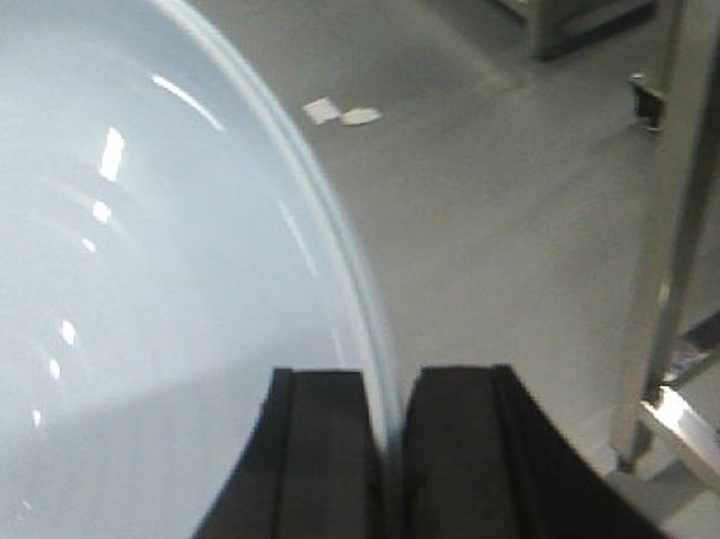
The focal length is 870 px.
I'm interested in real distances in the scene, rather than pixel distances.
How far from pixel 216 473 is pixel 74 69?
2.90 inches

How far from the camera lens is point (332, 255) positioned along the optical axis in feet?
0.382

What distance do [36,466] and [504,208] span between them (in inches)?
54.34

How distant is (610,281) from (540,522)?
1330 mm

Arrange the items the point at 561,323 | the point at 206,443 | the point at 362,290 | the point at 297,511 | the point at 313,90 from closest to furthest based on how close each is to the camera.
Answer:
1. the point at 297,511
2. the point at 362,290
3. the point at 206,443
4. the point at 561,323
5. the point at 313,90

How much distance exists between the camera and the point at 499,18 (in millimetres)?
1858

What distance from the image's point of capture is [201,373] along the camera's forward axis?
15.3 centimetres

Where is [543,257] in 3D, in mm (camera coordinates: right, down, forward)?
(301, -20, 1421)

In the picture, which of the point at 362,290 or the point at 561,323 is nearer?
the point at 362,290

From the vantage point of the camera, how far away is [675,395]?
3.492 ft

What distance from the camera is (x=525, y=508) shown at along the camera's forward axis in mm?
85

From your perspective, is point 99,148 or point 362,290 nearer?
point 362,290

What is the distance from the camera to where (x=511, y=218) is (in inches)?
58.50

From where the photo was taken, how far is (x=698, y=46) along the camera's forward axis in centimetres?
69.0

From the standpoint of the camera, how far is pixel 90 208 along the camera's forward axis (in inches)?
6.28

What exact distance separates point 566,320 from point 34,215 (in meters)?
1.230

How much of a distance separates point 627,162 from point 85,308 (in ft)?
4.828

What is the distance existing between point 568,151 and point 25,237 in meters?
1.483

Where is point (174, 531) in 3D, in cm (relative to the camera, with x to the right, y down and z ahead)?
(-3.2, 4.5, 15.6)

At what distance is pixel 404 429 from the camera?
0.332 feet

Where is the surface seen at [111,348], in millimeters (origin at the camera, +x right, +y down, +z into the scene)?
(-45, 14, 160)

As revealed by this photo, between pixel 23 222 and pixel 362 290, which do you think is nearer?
pixel 362 290

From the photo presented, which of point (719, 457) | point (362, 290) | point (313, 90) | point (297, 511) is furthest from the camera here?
point (313, 90)
